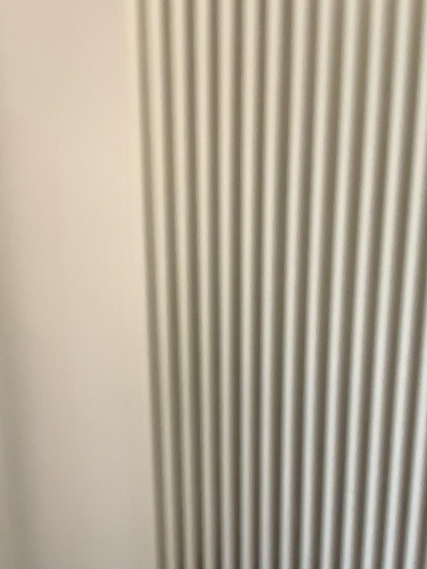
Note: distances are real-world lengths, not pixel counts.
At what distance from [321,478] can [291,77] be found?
88cm

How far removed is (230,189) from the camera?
1489 millimetres

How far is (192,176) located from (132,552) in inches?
39.8

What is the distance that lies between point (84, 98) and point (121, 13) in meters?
0.19

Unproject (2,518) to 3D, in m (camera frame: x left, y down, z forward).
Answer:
(0.52, 0.58, 1.76)

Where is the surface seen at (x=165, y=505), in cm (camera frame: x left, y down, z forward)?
(12, 55, 177)

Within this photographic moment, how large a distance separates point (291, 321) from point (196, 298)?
0.21 m

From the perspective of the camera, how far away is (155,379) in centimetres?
165

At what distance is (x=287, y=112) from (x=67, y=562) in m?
1.30

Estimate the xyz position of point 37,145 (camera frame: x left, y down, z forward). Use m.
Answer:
(0.40, -0.31, 1.62)

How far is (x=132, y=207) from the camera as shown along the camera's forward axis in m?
1.61

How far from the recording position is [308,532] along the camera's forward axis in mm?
1692

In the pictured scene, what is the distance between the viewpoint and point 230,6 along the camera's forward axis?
1.39 metres

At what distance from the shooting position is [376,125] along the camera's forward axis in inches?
56.1

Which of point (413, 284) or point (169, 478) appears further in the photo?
point (169, 478)

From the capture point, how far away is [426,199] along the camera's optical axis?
4.73 ft

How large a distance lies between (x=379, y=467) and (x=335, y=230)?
0.54 m

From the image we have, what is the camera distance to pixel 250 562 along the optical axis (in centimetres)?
174

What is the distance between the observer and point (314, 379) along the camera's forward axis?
1.60 metres
